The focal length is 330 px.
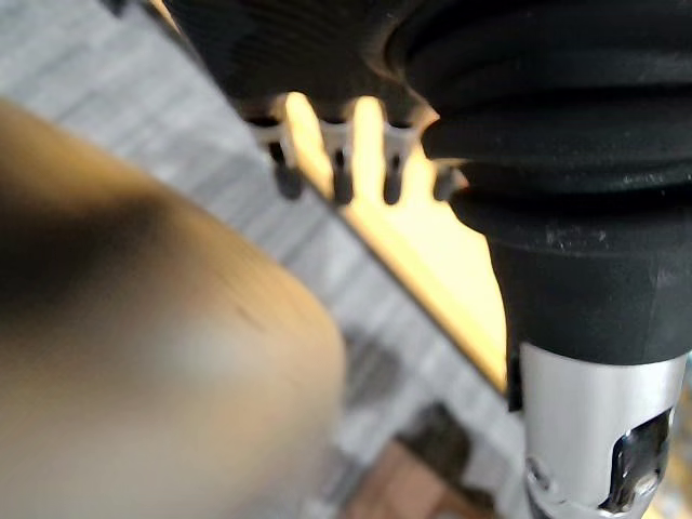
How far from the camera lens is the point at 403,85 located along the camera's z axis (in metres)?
0.084

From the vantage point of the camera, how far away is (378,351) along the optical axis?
663mm

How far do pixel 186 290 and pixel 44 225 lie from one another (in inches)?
1.40

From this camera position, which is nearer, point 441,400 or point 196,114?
point 196,114

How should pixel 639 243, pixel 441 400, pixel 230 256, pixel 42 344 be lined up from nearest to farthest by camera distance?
1. pixel 639 243
2. pixel 42 344
3. pixel 230 256
4. pixel 441 400

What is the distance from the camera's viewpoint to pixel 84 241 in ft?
0.281

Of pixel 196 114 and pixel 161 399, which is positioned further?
pixel 196 114

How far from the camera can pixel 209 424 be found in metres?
0.090

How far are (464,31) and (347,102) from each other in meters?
0.056

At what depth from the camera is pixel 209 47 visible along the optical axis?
0.076 meters

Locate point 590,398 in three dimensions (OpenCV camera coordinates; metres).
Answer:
(0.049, 0.027, 0.069)

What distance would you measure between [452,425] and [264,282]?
74.9 cm

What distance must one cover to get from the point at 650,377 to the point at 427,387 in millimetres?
697

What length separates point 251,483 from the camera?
9.8 cm

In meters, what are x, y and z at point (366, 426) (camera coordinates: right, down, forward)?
(0.022, 0.311, 0.643)

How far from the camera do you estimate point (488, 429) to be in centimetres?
77.7

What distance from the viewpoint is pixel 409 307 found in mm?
699

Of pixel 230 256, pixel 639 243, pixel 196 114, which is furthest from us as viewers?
pixel 196 114

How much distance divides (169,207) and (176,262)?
23 millimetres

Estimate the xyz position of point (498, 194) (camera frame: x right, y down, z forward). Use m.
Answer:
(0.029, -0.015, 0.066)

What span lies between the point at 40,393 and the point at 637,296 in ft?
0.386

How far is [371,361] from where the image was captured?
0.657 meters

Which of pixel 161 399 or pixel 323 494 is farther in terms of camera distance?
pixel 323 494
